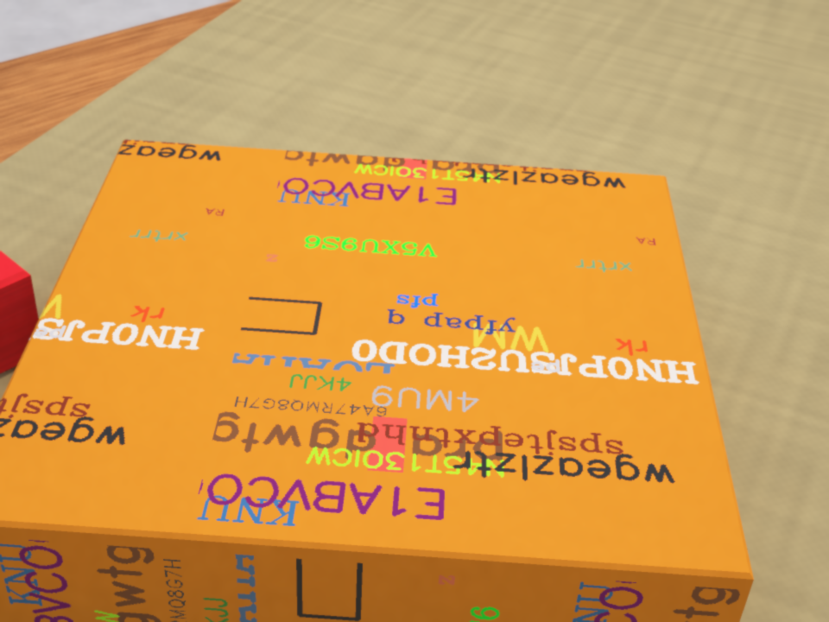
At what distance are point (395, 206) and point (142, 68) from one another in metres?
0.16

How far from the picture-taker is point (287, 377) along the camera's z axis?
0.25 meters

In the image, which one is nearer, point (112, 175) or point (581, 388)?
point (581, 388)

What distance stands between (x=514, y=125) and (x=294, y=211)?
0.420 ft

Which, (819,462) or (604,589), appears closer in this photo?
(604,589)

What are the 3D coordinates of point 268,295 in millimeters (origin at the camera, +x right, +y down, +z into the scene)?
(-33, -3, 273)

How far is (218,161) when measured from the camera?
31.6 centimetres

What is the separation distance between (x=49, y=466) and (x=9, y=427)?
0.01m

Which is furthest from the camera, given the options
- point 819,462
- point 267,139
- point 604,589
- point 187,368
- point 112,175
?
point 267,139

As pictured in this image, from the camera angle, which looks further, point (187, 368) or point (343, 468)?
point (187, 368)

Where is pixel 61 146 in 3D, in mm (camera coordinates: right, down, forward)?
(-110, -51, 381)

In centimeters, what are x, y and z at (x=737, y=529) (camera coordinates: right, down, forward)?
(5.9, 4.0, 22.4)

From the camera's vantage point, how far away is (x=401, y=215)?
0.30 meters

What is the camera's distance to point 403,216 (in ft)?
0.99

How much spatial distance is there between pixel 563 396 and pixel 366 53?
22.7 cm

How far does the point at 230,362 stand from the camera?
10.00 inches

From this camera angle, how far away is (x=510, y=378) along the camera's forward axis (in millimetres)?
254

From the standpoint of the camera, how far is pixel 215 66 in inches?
16.85

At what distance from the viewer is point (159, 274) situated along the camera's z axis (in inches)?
10.90

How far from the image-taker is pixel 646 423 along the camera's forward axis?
245mm

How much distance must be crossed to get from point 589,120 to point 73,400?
22.6 cm

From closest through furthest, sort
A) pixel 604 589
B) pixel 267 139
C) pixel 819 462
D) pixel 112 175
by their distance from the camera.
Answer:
pixel 604 589 < pixel 819 462 < pixel 112 175 < pixel 267 139

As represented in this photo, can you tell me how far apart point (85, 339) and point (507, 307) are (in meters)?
0.09
